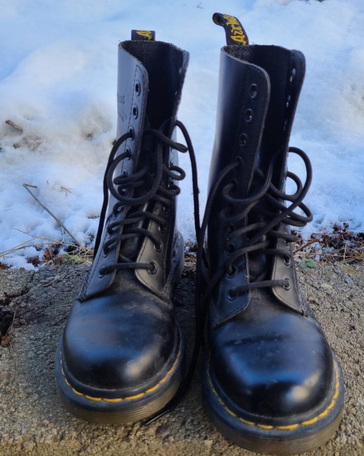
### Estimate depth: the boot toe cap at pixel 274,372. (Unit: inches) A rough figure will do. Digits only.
20

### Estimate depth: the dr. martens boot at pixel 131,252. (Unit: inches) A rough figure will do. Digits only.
23

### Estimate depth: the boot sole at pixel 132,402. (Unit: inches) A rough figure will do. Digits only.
20

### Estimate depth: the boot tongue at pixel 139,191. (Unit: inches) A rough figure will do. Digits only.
24

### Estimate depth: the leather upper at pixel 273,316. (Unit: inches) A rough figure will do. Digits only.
21

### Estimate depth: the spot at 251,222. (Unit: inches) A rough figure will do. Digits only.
23

